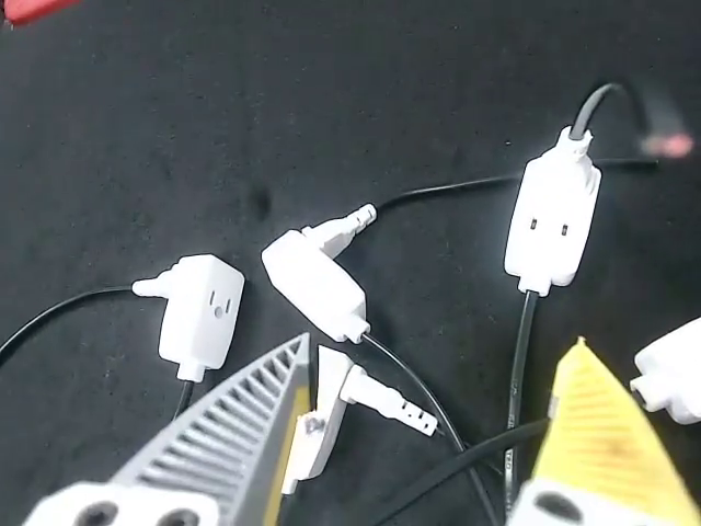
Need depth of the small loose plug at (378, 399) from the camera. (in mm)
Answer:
197 millimeters
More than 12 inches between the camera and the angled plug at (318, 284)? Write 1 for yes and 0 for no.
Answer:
0
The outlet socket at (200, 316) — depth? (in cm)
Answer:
22.0 centimeters
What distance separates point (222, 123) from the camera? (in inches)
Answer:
11.7 inches
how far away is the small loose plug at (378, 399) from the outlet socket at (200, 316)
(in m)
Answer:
0.085 meters
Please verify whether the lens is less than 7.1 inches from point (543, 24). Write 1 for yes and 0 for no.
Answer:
0
